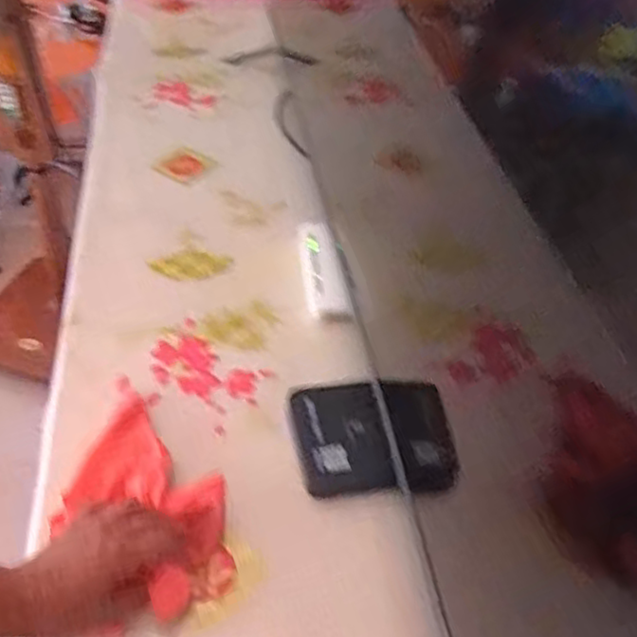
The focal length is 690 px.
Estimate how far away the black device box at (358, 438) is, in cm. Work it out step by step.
Edge pixels: (293, 439), (453, 439)
Actual size ≈ 14.7 cm
Apparent size = 453 − 293 = 160 px
Depth = focal length × actual size ÷ apparent size = 690 × 14.7 ÷ 160 = 63.4 cm
